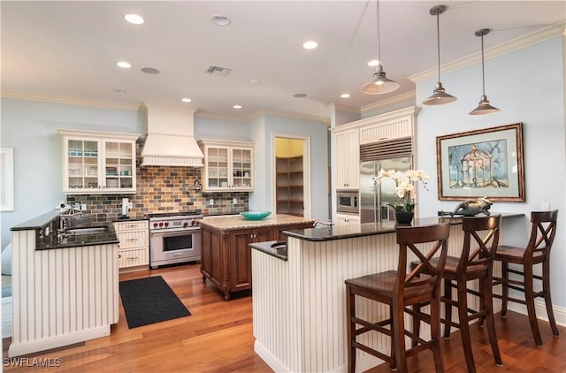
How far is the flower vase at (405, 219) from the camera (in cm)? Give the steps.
Endpoints: (395, 215), (413, 215)
True size ≈ 15.4 cm
Size in the image = 413 - 395 = 18 px
Focal length ≈ 320 px
Distance = focal length × true size / size in the image = 320 × 15.4 / 18 = 273.8 cm
